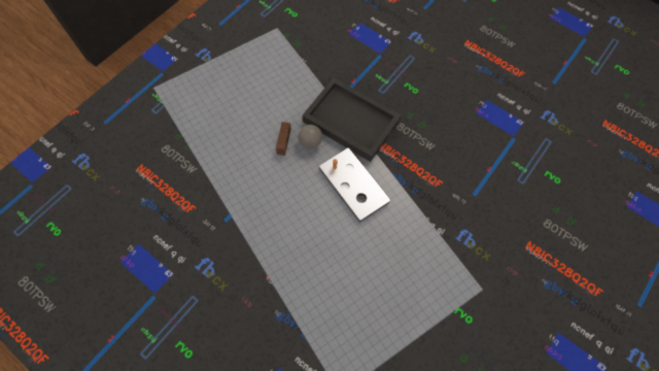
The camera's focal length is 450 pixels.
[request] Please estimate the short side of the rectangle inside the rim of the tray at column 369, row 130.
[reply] 8 centimetres
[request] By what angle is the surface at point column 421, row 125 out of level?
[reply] 0°
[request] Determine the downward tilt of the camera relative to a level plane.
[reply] 66°
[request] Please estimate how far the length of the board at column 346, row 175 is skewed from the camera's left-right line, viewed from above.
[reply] 55°
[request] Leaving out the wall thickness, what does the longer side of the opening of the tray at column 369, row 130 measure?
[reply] 12 centimetres
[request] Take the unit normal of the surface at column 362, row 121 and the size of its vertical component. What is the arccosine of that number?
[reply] 0°
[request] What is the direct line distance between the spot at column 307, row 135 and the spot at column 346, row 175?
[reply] 9 centimetres
